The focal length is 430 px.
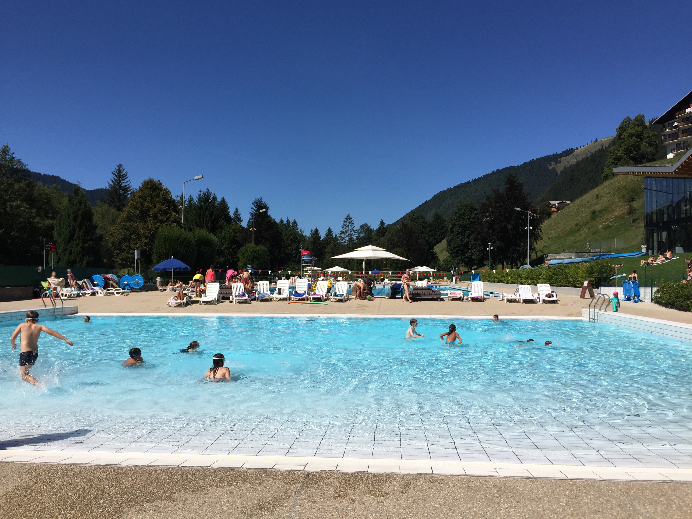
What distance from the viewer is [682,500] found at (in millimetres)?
2615

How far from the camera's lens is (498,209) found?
40.9 meters

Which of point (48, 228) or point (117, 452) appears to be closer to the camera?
point (117, 452)

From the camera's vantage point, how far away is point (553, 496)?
271 cm

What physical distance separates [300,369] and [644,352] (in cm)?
754

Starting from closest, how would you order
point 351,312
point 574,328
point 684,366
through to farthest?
point 684,366, point 574,328, point 351,312

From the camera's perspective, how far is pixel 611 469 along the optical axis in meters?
3.16

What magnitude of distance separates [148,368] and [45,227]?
120 ft

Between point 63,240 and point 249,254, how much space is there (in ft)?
49.4

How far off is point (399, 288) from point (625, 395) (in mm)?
13037

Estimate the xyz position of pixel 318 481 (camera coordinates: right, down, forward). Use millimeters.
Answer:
(-190, 1517, 2928)

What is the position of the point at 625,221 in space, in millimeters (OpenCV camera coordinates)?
(41926, -5636, 64250)

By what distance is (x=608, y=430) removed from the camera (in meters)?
4.92

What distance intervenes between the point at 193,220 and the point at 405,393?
157ft

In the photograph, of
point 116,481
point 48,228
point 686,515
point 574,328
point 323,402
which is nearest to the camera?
point 686,515

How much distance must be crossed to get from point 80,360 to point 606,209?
80.4m

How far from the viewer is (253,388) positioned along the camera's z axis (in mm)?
7309

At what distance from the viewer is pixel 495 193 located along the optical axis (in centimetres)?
4250

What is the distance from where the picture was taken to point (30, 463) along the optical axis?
3.21m

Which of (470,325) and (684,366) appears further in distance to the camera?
(470,325)

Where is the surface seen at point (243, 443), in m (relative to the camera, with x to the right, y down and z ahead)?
(-1.01, 1.83, 4.26)

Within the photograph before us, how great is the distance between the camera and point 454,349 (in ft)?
34.3

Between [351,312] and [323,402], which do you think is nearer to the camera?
[323,402]
